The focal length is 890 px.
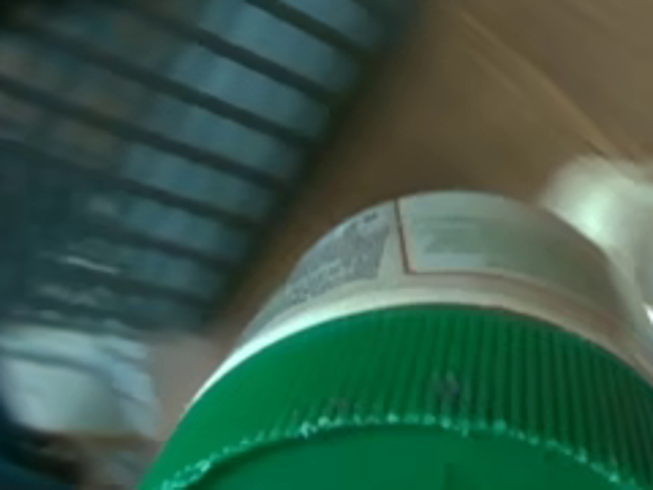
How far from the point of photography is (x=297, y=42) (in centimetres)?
57.2

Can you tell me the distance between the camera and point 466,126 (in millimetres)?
522

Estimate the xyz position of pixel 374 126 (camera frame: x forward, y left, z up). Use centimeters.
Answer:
(60.9, -3.5, 8.1)

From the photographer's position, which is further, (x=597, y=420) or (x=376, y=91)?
(x=376, y=91)

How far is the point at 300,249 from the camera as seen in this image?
2.084 feet

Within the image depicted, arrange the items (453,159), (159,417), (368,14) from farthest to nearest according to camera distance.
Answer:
(159,417) → (368,14) → (453,159)

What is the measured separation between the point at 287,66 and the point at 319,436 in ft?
1.72

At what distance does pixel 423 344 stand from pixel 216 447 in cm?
2.0

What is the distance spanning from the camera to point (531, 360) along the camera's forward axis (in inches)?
3.10

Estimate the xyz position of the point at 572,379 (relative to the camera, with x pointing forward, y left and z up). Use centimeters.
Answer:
(7.8, -2.3, -1.2)

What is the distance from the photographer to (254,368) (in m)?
0.09

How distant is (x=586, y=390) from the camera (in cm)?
7.7

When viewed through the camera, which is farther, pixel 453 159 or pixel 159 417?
pixel 159 417

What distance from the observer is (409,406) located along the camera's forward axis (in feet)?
0.23

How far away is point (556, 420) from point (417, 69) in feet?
1.75

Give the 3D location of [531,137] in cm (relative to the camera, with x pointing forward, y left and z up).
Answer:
(47.0, -11.2, 5.8)

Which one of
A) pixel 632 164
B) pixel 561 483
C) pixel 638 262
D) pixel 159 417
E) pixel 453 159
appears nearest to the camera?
pixel 561 483

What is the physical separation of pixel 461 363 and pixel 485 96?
45.8cm

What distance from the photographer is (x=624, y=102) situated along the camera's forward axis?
422mm

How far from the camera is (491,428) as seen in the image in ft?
0.22

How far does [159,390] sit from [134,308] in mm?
111

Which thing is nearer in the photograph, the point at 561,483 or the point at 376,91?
the point at 561,483

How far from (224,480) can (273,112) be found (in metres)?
0.54
